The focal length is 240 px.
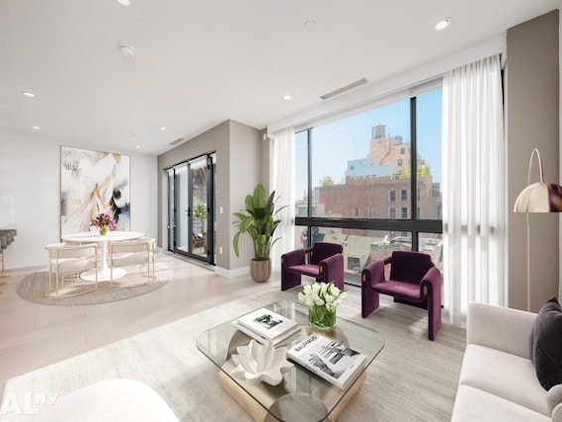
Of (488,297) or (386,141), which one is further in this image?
(386,141)

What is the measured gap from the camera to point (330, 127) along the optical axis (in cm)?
411

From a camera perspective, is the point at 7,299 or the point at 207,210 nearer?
the point at 7,299

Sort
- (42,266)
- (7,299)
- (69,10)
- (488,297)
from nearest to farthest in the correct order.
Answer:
(69,10), (488,297), (7,299), (42,266)

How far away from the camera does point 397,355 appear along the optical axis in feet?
7.11

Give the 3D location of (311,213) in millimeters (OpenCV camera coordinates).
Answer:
(532, 51, 4350)

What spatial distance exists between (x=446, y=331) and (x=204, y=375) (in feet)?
8.09

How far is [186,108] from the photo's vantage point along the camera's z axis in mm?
3916

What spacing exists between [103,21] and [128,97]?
62.8 inches

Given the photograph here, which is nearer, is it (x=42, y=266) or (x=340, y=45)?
(x=340, y=45)

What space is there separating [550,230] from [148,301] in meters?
4.49

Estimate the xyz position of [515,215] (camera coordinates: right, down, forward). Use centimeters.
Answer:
(217, 4, 235)

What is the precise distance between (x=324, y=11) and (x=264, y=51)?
74 centimetres

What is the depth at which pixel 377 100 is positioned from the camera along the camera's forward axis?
135 inches

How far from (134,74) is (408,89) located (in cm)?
349

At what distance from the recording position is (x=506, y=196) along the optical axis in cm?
246

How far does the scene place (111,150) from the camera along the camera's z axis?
6.18m

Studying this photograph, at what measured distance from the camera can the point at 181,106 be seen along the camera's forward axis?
3837 mm

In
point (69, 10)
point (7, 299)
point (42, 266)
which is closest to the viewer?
point (69, 10)

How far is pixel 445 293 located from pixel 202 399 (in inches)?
108

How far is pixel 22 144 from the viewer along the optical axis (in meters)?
4.90

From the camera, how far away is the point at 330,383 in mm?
1379

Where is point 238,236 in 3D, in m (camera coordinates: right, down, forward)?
(-0.79, 0.46, 4.30)
